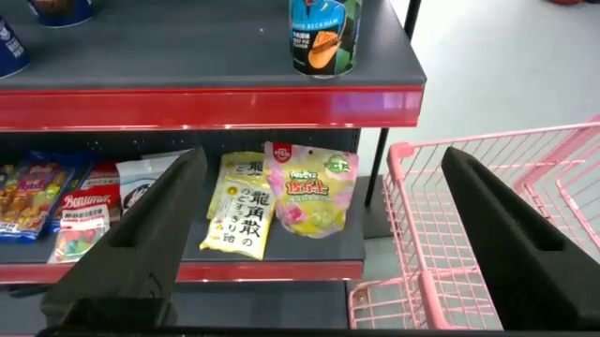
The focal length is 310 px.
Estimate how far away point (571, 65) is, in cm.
215.1
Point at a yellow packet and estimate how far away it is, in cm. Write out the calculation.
Pixel: (240, 223)
Edges: (217, 212), (269, 224)
Span in pixels = sqrt((269 - 217)^2 + (224 - 212)^2) = 53 px
True span ≈ 11.4 cm
Distance = focal length * true span / span in pixels = 310 * 11.4 / 53 = 66.7 cm
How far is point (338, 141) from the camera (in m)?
0.750
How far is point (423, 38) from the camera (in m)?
2.172
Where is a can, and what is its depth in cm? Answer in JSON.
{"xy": [325, 19], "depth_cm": 24.2}
